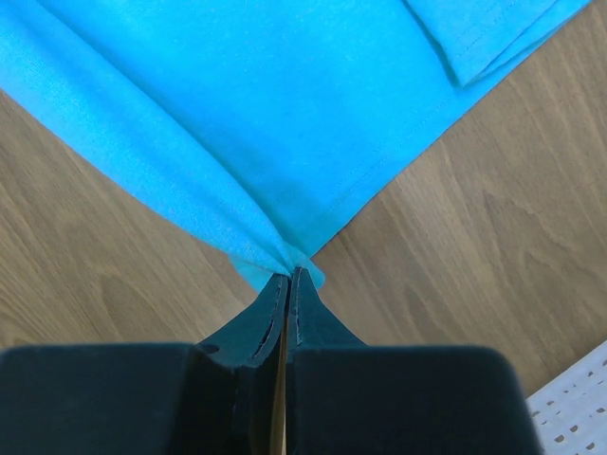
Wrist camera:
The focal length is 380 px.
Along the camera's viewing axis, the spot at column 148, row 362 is 1.3 inches out.
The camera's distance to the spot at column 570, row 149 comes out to 7.4 inches.
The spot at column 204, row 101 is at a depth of 7.3 inches.
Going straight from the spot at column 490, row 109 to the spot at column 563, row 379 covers 6.1 inches.
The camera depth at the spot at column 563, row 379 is 8.1 inches.
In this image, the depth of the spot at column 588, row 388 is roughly 7.4 inches.
